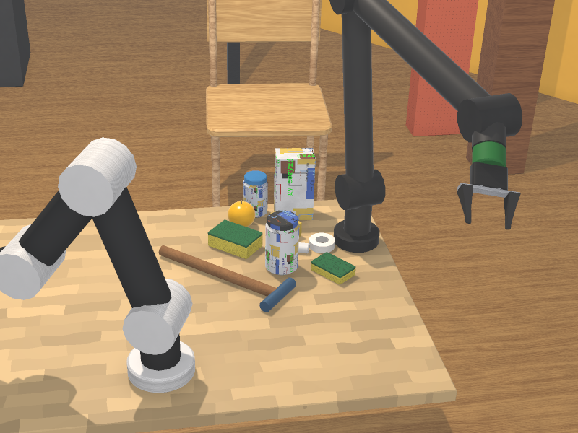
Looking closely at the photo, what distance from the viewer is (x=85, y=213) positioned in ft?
5.08

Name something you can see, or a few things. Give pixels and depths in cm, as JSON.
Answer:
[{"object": "sponge", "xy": [235, 239], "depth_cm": 212.3}, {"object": "hammer", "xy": [233, 277], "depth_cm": 201.7}]

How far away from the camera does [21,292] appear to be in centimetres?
164.8

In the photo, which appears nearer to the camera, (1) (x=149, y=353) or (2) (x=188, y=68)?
(1) (x=149, y=353)

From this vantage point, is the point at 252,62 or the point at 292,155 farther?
the point at 252,62

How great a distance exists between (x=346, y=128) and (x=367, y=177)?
0.412 ft

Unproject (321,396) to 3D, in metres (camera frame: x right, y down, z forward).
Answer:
(0.061, 0.344, 1.717)

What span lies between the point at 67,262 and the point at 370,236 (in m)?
0.72

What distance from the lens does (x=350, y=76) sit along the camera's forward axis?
2006 mm

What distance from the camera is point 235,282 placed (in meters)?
2.02

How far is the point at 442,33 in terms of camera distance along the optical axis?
3914 mm

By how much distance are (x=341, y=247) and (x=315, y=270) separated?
0.12 metres

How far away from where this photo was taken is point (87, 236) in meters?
2.19

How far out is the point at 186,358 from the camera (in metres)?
1.75

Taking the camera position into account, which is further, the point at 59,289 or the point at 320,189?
the point at 320,189

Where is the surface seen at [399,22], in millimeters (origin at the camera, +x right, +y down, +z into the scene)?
(230, -402, 1860)

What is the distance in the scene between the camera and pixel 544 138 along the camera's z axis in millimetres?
4171

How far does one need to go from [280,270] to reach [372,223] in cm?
29.3
